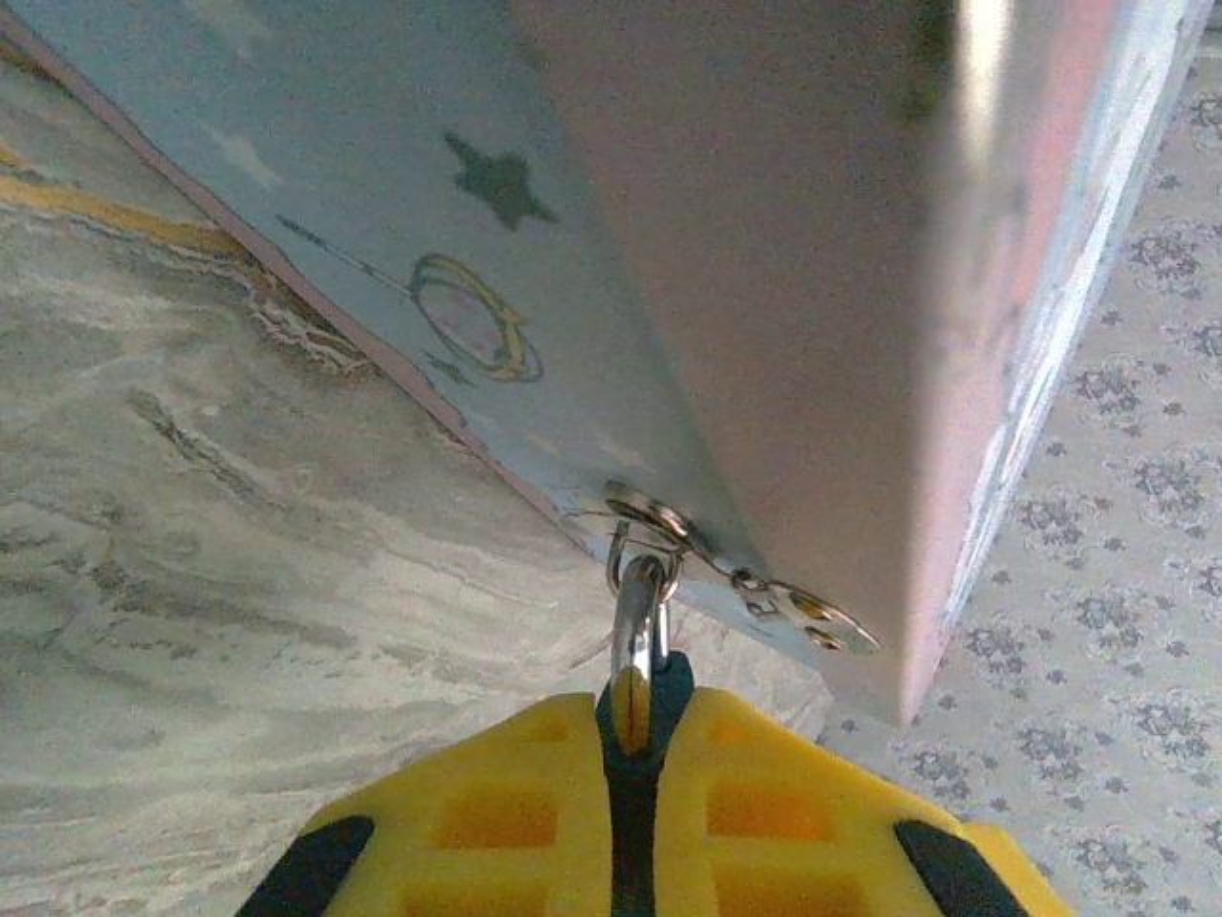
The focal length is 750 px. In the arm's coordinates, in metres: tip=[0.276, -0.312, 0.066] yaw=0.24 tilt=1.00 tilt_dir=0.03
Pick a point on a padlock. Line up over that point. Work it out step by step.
Padlock: at (638, 669)
Going straight down, the gripper lands at: (358, 582)
Offset right in the image ≈ 0.001 m
Offset up in the image ≈ 0.013 m (measured parallel to the ground, though from here the point appears below the landing spot)
Image right, in the arm's axes = (cos(yaw), sin(yaw)) = (cos(0.24), sin(0.24)) = (0.971, 0.238)
Image up, in the arm's axes = (-sin(yaw), cos(yaw)) = (-0.238, 0.971)
Move = offset right × image right + offset up × image up = 0.001 × (0.971, 0.238) + 0.013 × (-0.238, 0.971) = (-0.002, 0.013) m
Target = tip + move = (0.276, -0.312) + (-0.002, 0.013) = (0.274, -0.299) m
Length of the move = √((-0.002)² + 0.013²) = 0.013 m
Lined up to begin with (within 0.02 m)? 0.013 < 0.02, so yes
